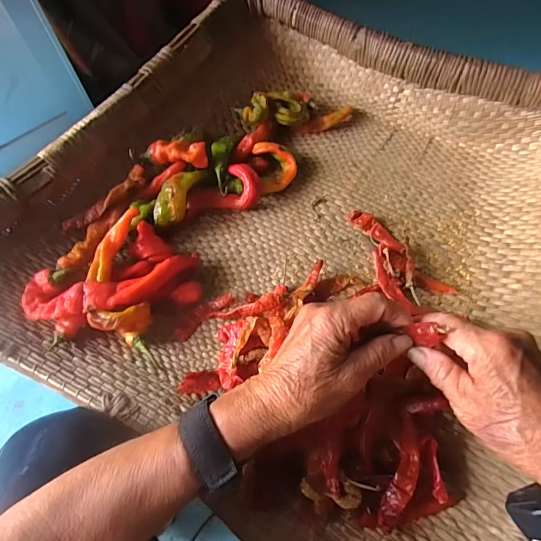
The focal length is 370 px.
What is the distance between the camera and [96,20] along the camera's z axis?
1.160 m

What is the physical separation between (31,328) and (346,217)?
0.378 metres

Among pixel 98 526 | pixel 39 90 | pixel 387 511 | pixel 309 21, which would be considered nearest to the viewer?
pixel 98 526

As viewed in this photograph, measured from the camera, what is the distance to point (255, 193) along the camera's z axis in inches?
18.55

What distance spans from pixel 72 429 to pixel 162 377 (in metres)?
0.093

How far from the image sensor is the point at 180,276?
427 millimetres

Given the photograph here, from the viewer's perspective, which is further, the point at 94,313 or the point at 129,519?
the point at 94,313

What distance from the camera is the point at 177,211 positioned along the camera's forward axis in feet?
1.464

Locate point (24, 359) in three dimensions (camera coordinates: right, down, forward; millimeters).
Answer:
(-238, 87, 363)

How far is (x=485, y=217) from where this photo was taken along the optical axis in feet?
1.602

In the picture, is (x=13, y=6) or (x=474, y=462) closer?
(x=474, y=462)

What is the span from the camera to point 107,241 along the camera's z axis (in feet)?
1.328

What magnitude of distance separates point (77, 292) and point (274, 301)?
200mm

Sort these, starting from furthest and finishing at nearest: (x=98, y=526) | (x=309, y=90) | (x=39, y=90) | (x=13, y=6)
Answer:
1. (x=39, y=90)
2. (x=13, y=6)
3. (x=309, y=90)
4. (x=98, y=526)

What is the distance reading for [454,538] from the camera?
308 millimetres

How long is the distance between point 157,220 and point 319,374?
0.286 metres

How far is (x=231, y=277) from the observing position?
1.462ft

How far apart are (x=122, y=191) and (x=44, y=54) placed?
704 millimetres

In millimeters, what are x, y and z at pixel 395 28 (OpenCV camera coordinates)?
(481, -934, 1446)

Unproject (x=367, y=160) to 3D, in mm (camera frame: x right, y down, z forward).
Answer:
(141, -161, 547)

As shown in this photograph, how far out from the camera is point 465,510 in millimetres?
317

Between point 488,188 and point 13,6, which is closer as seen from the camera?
point 488,188

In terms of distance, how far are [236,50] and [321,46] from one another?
0.127 meters
